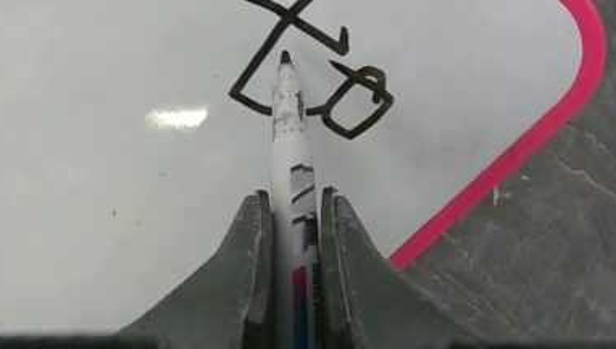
From the lens, the white marker at 286,146 is about 15.6 cm away.
Looking at pixel 308,304 and pixel 560,102, the one further back is pixel 560,102.
Comparing pixel 315,117 and pixel 112,252, the smaller distance from the camera belongs to pixel 315,117.
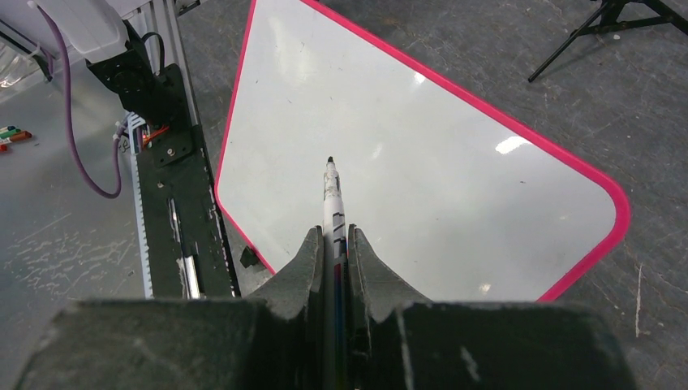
From the lens, pixel 678,244 is about 33.4 cm away.
Looking at pixel 511,290 and pixel 263,143, the one further back is pixel 263,143.
Comparing pixel 203,287 and pixel 592,190, the smaller distance from the camera belongs to pixel 592,190.
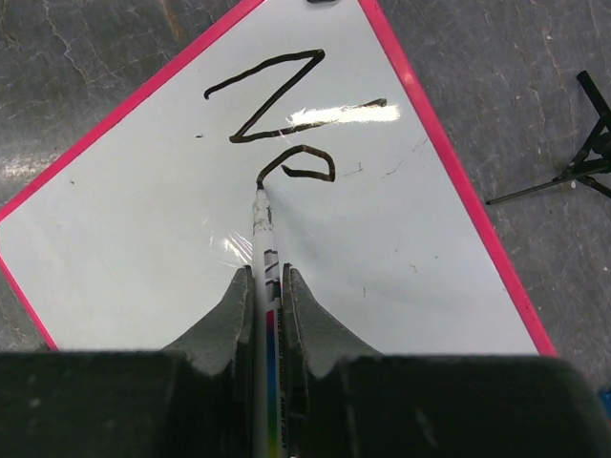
From the lens, the white marker at 263,234 is about 16.3 cm away.
Looking at pixel 45,428 and pixel 422,112, the one further back is pixel 422,112.
Comparing pixel 359,324 and pixel 399,129, the smaller distance from the camera belongs to pixel 399,129.
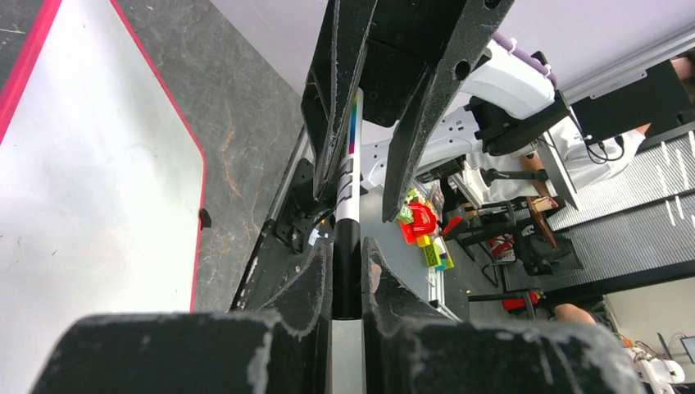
From the lens, pixel 599,270 is about 385.4 cm away.
Looking at pixel 373,96 and the white rainbow-striped marker at 348,176, the one further back is pixel 373,96.
Comparing pixel 374,233 and pixel 531,134, the smaller distance from the camera belongs to pixel 531,134.
